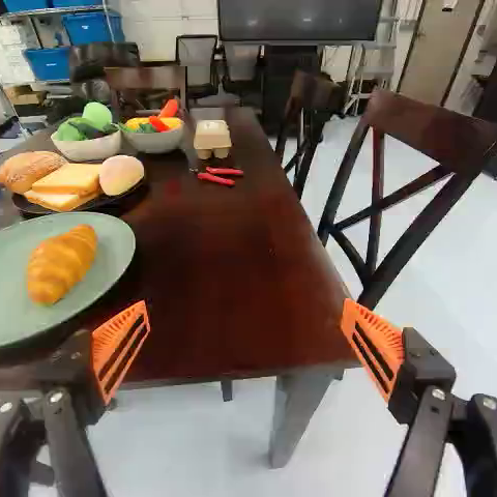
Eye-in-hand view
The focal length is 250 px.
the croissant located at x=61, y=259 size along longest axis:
115 millimeters
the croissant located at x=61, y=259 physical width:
66 millimeters
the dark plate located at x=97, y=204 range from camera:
443 millimeters
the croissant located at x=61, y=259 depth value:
298 millimeters
